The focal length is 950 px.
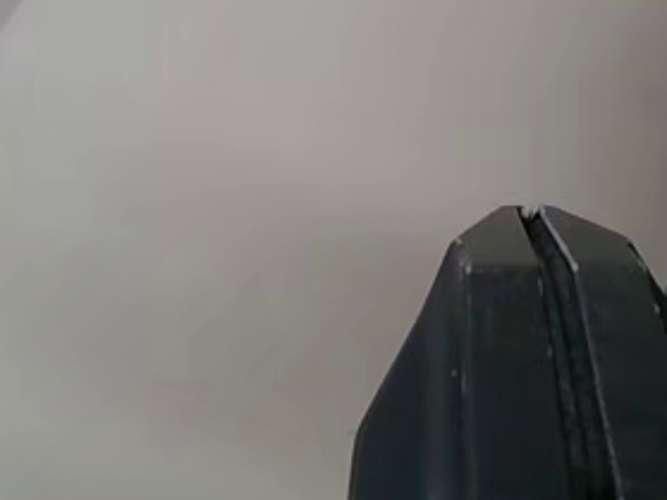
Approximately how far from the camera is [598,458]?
61 millimetres

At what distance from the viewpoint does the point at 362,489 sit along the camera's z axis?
0.064m

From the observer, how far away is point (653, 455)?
0.060 metres

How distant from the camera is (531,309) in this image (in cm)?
6.9

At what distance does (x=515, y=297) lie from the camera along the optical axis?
0.070 m

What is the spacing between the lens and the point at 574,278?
0.072 metres

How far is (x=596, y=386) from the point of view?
6.4 centimetres

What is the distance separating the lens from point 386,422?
0.219 ft

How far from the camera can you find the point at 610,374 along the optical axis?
0.064 m
